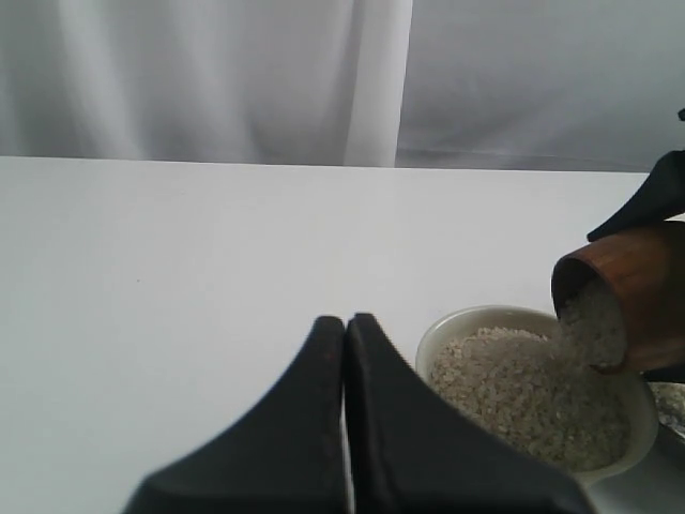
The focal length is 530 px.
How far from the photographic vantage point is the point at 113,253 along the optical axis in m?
0.487

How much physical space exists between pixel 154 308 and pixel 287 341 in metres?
0.115

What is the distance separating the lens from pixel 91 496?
0.964ft

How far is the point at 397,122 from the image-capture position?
26.86 inches

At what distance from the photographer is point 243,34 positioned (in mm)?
636

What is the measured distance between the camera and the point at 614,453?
0.907ft

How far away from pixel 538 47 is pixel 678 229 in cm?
50.8

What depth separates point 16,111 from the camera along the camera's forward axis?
2.245 feet

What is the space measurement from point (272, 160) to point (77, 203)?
263mm

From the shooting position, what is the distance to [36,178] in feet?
2.001

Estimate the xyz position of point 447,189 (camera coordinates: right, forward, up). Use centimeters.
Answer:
(12.4, 60.8, 5.1)

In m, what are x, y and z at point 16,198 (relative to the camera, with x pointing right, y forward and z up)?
(-0.347, 0.570, 0.037)

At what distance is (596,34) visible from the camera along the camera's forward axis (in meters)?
0.694

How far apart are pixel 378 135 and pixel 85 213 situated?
1.176 feet

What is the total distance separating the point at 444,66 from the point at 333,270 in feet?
1.220

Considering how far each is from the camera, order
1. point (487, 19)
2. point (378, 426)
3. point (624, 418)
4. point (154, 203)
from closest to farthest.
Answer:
point (378, 426) → point (624, 418) → point (154, 203) → point (487, 19)

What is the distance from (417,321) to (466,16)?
432 mm

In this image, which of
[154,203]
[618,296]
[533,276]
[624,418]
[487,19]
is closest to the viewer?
[618,296]

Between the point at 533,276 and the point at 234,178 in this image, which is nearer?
the point at 533,276

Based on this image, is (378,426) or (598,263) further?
(598,263)

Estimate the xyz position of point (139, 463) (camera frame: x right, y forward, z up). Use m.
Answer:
(-0.117, 0.310, -0.134)

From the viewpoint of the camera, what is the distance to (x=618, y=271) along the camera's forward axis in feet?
0.836
